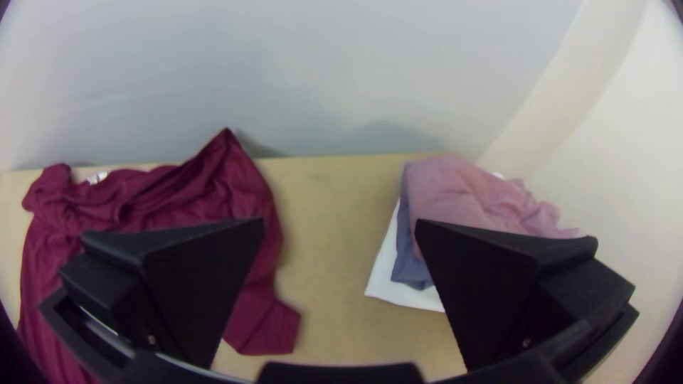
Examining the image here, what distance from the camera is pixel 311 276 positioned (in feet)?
0.869

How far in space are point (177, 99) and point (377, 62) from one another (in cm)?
29.9

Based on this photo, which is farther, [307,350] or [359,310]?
[359,310]

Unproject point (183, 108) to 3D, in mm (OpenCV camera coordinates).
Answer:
(-229, -79, 293)

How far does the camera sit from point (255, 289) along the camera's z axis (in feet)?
0.704

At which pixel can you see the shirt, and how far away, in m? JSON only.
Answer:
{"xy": [249, 206], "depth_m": 0.272}

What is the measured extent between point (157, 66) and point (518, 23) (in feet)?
2.015

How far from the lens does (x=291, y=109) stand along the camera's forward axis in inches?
14.39

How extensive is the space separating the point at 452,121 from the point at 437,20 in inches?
10.57

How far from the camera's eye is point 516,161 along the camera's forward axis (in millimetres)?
874

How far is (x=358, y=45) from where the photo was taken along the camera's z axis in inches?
12.33

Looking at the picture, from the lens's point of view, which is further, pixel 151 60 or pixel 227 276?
pixel 151 60

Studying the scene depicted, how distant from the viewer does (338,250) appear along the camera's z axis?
295 mm

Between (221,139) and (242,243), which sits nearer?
(242,243)

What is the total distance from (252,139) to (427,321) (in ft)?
1.246

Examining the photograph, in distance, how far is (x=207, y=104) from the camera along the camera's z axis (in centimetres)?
30.5

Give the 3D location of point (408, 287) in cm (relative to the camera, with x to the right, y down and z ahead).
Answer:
(7.7, 14.5, 25.1)

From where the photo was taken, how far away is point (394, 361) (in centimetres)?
21.3
